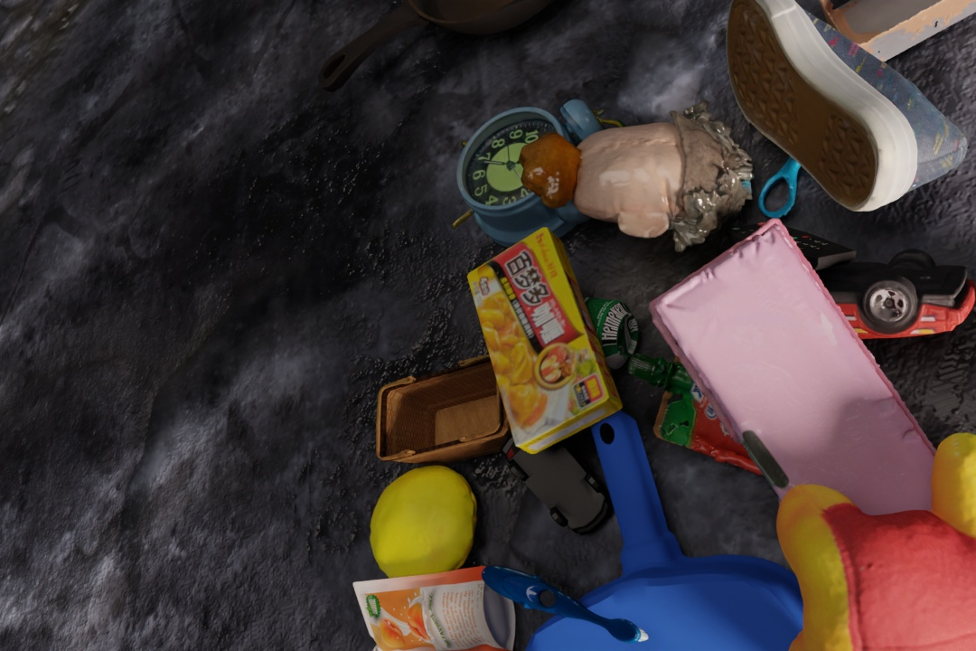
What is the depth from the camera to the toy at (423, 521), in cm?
64.1
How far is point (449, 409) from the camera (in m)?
0.618
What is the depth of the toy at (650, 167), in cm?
61.1
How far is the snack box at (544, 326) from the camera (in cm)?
59.0
